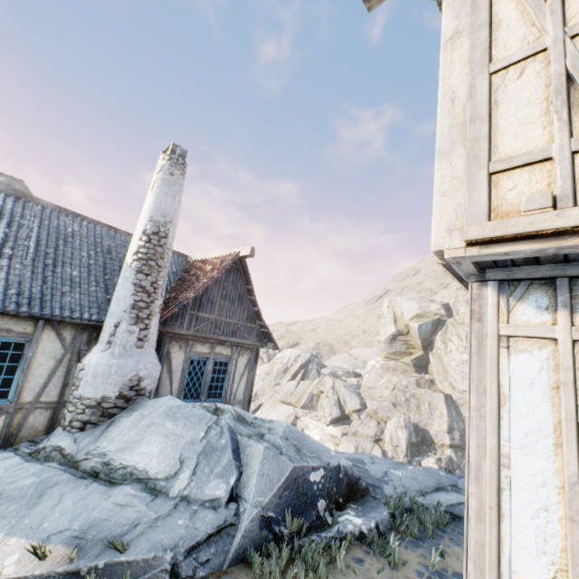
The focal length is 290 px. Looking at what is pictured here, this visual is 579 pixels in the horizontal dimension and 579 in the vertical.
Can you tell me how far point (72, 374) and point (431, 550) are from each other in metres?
8.28

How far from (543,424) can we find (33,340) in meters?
8.56

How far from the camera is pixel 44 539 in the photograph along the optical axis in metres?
3.62

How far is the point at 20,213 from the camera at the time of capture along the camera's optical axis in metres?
7.35

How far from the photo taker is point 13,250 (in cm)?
660

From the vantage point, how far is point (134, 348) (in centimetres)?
673

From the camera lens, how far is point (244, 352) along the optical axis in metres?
10.3

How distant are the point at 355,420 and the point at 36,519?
2920 cm

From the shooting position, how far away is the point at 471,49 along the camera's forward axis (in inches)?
97.4

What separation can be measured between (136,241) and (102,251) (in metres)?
2.06

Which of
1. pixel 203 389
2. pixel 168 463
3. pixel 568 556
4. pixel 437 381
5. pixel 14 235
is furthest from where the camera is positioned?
pixel 437 381

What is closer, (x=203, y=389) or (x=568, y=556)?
(x=568, y=556)

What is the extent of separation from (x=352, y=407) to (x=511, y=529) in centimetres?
3065

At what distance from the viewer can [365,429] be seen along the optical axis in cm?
2823

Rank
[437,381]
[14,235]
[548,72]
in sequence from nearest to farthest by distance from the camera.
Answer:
[548,72] → [14,235] → [437,381]

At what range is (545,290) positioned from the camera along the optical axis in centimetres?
224

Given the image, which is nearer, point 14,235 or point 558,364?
point 558,364

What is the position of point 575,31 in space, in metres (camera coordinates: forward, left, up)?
(1.99, -1.97, 1.78)

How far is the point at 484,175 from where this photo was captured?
84.7 inches

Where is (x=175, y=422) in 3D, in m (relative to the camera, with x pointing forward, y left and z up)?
(5.77, 2.26, -2.66)

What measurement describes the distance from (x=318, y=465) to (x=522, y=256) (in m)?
5.15

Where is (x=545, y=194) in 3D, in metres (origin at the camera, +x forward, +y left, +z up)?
(1.86, -1.64, 0.61)

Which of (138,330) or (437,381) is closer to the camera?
(138,330)
